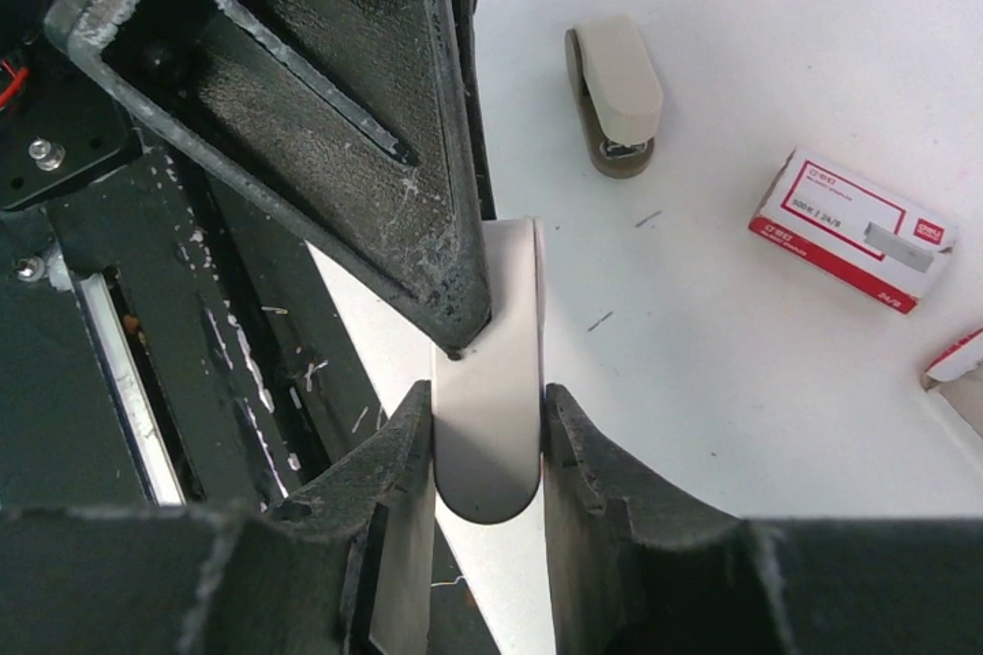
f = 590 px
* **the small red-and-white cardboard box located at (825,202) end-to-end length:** 7 cm
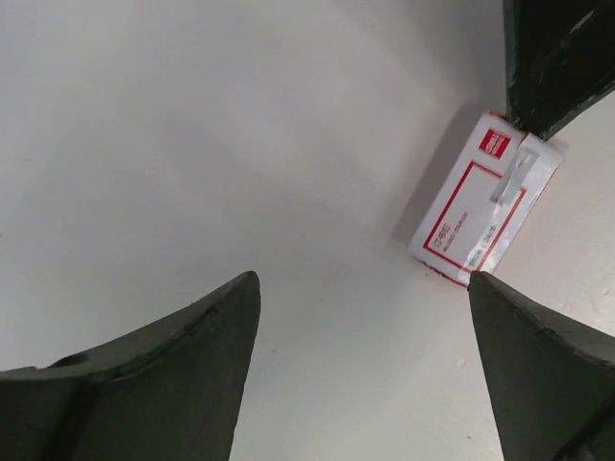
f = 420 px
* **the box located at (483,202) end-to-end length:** 7 cm
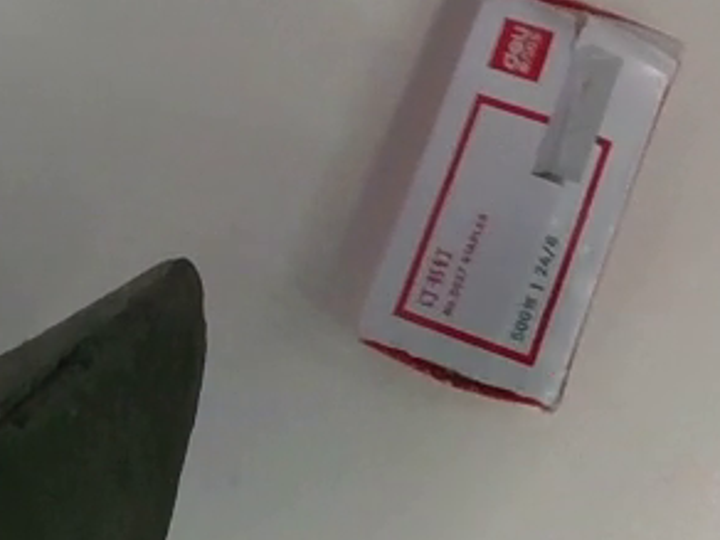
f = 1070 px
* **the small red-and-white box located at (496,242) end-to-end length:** 7 cm
